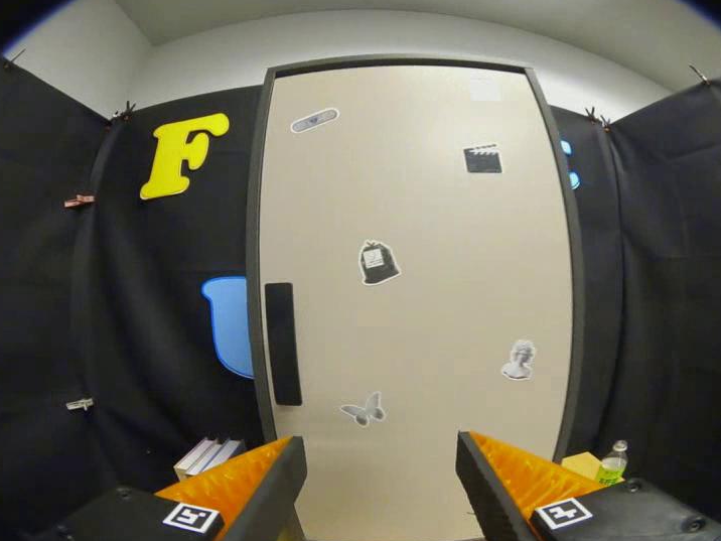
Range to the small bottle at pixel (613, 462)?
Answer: 424 millimetres
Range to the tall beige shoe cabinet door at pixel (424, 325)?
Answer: 351 millimetres
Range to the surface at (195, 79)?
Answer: 1004 millimetres
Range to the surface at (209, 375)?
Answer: 779 millimetres
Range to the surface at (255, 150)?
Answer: 392 millimetres
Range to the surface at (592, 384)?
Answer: 857 millimetres
